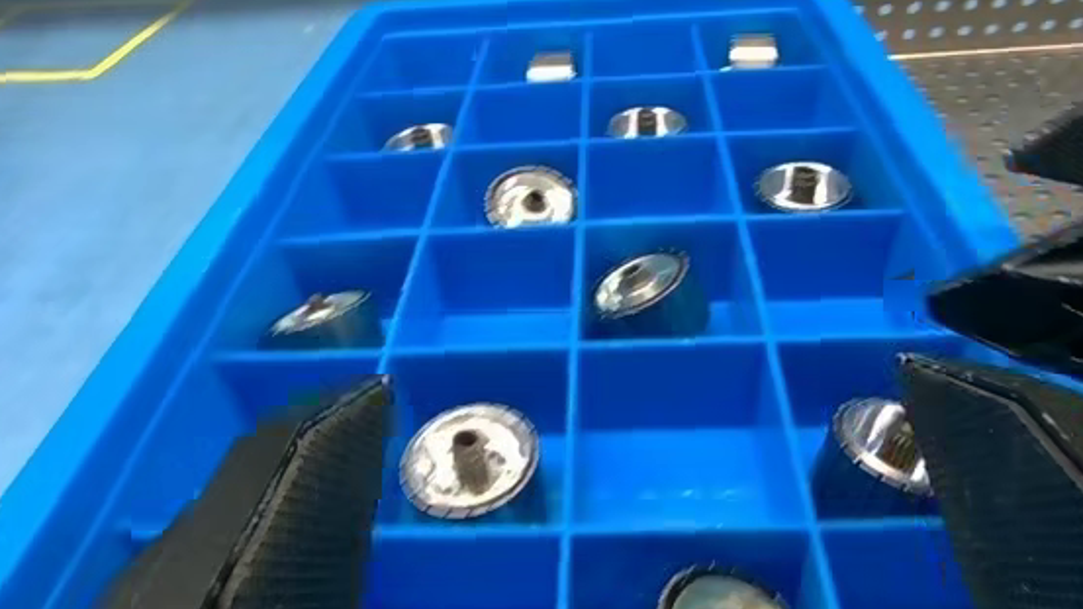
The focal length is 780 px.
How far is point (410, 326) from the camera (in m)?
0.23
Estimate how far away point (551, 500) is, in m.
0.20
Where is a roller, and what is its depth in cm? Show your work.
Location: (467, 461)
Opposite edges: (400, 462), (537, 462)
Span in pixels = 537 - 400 = 137 px
True span ≈ 3.4 cm
Distance = focal length * true span / span in pixels = 780 * 3.4 / 137 = 19.4 cm
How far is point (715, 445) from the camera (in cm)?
21.2
